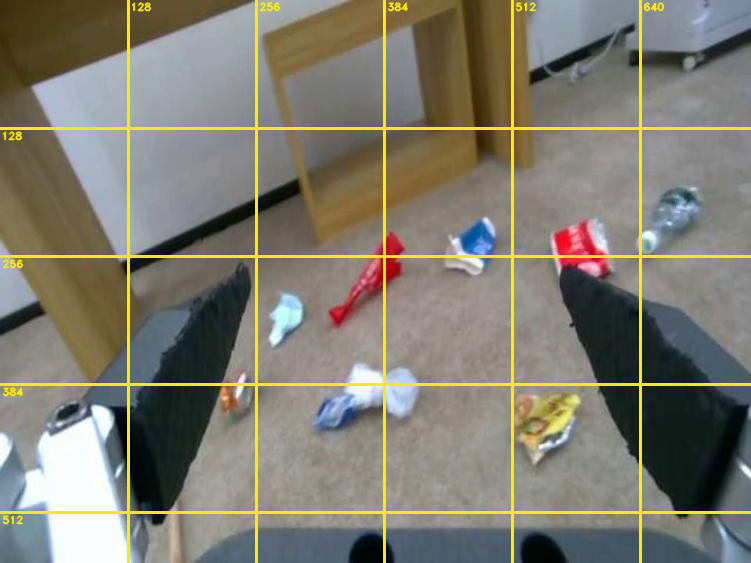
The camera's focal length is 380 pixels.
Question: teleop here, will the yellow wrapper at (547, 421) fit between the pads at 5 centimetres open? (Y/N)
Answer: N.

